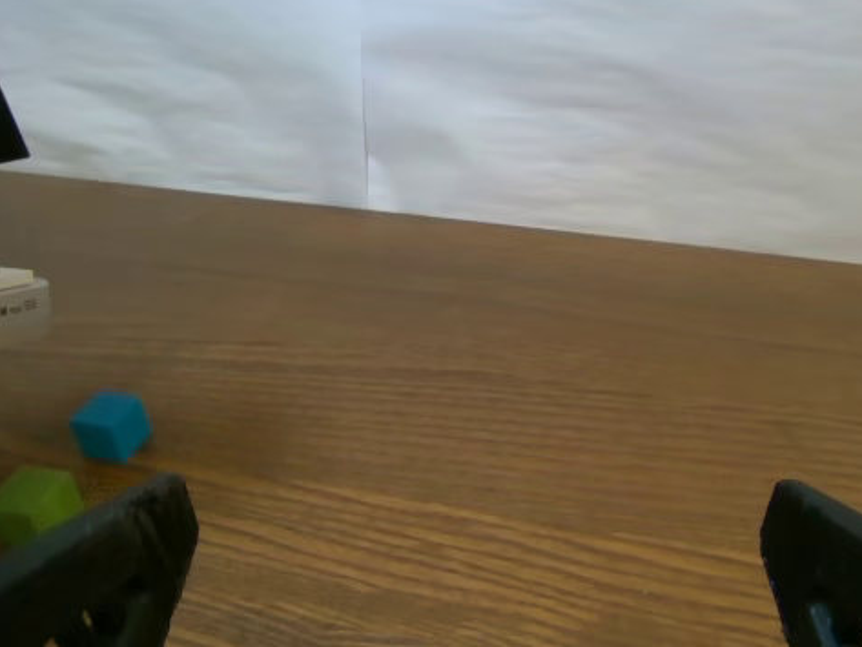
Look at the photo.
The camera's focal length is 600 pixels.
**how far is the blue cube near [110, 421] in front of gripper along the direction its pointing
(Unit: inches)**
The forward distance from the fingertips along the gripper's axis to the blue cube near [110, 421] is 7.2 in.

**Relative to the hand, does the blue cube near [110, 421] fall on the left or right?**
To grasp the blue cube near [110, 421], the jaws have to slide left.

**Quick check: fingertips to the small green cube near [33, 500], along the approach axis, how far? (Unit: inches)**
Moving straight along its axis, the tool tip reaches the level of the small green cube near [33, 500] after 4.9 in.

